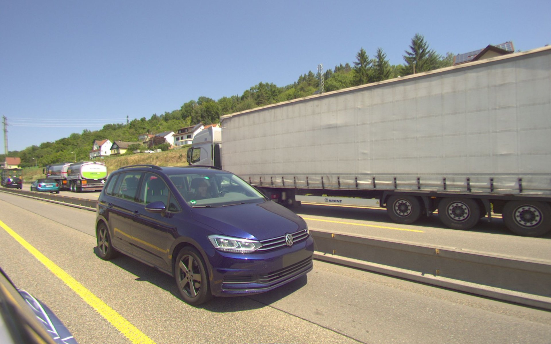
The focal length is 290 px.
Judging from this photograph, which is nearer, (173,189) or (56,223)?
(173,189)

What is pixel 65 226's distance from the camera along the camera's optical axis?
870 cm

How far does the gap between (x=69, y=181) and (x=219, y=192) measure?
1291 inches

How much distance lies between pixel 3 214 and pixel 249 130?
11.0 metres

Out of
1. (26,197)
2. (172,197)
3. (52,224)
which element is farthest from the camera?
(26,197)

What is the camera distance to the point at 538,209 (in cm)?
624

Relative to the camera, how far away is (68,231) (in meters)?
7.91

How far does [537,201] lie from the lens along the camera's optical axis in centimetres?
622

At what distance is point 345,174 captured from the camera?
29.4 ft

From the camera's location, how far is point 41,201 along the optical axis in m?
18.7

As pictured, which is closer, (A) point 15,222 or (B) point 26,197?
(A) point 15,222

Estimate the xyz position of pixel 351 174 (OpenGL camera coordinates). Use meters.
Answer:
(2.47, -0.09, -8.83)

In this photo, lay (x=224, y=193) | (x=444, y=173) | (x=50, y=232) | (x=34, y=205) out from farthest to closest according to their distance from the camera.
(x=34, y=205)
(x=50, y=232)
(x=444, y=173)
(x=224, y=193)

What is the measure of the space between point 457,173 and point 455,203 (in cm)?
85

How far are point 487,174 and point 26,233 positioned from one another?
38.5 feet

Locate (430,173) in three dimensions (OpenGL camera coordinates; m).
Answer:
(4.12, -0.05, -7.40)

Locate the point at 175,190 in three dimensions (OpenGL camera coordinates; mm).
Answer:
(-1938, -393, -5819)

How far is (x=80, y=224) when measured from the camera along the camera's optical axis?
8.97 m

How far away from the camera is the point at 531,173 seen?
613cm

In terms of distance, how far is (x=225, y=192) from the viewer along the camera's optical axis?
5429mm

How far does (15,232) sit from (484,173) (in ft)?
39.6

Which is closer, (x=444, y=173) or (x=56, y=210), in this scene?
(x=444, y=173)

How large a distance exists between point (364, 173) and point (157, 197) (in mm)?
6203
